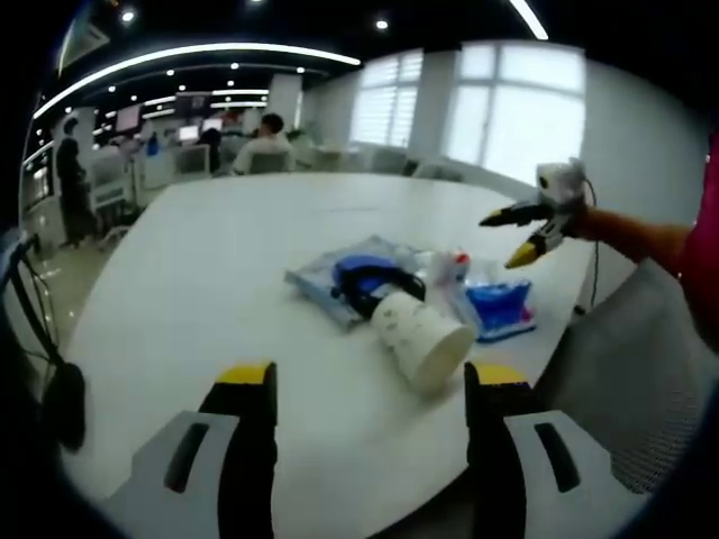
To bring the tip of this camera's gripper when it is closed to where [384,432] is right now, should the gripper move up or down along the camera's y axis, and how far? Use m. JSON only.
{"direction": "down", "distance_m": 0.082}

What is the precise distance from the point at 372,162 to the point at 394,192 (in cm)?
190.5

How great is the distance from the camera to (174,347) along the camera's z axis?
0.173 m

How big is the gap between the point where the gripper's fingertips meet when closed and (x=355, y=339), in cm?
12.0

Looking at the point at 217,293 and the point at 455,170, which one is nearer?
the point at 217,293

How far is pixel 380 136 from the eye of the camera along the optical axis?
11.826 feet

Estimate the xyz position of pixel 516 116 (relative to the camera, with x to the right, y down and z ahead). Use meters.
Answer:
(1.588, -1.595, 1.830)

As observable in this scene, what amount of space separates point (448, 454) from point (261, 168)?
2.353 metres

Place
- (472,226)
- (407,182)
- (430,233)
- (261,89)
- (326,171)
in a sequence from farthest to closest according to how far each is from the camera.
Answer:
(261,89)
(326,171)
(407,182)
(472,226)
(430,233)

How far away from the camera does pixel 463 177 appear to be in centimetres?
259.9

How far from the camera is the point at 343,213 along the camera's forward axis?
599mm

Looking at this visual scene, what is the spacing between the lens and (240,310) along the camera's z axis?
0.806 feet

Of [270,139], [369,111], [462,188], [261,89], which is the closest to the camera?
[462,188]

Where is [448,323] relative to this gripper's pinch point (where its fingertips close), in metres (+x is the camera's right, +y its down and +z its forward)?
(0.068, -0.002, 0.058)

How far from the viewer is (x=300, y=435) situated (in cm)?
14.0

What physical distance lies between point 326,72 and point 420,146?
351.1 cm

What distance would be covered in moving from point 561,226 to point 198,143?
8.614 ft

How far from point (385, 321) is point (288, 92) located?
6.181m

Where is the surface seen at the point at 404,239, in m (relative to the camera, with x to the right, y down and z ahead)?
(0.077, -0.052, 0.504)

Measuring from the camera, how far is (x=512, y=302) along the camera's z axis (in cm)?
29.7

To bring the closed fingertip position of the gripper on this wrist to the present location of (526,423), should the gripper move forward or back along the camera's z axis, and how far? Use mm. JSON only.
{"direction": "back", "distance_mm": 73}

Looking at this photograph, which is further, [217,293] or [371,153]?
[371,153]

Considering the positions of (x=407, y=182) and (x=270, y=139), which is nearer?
(x=407, y=182)

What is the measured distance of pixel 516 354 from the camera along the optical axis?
0.785ft

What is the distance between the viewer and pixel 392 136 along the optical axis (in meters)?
3.383

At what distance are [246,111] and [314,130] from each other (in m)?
1.869

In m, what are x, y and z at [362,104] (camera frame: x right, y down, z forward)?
(-0.123, -3.013, 3.787)
